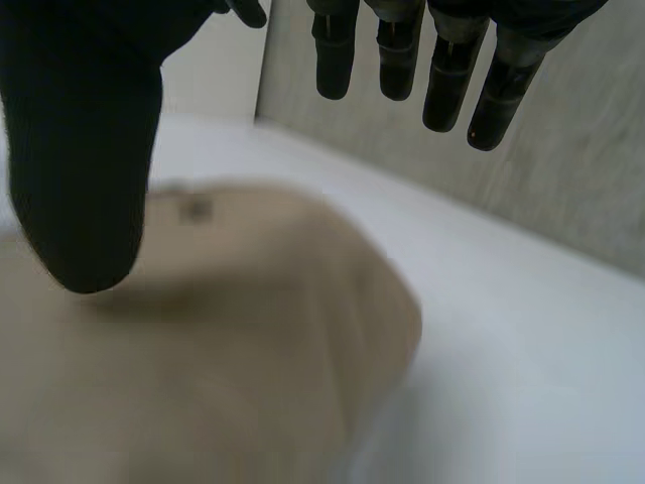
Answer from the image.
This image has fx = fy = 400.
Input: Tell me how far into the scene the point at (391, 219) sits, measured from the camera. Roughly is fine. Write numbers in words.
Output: Fifty-five centimetres
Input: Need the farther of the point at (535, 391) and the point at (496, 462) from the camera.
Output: The point at (535, 391)
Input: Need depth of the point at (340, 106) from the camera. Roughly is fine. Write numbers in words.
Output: Eighty centimetres
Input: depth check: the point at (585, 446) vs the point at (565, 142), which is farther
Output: The point at (565, 142)
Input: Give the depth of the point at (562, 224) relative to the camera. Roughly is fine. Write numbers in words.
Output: Fifty-eight centimetres
